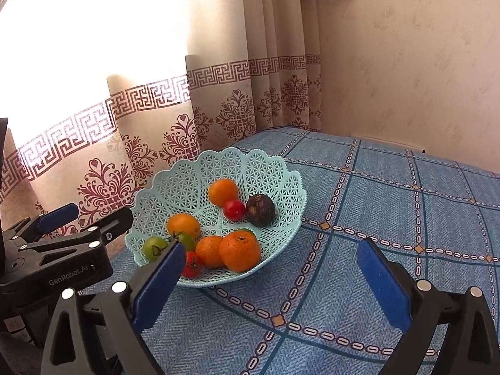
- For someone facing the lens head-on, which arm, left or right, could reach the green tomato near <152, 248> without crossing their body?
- Right.
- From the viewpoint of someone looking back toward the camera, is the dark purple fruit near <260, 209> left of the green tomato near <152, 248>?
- Yes.
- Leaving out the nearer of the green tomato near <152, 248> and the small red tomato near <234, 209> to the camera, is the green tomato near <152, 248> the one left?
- No.
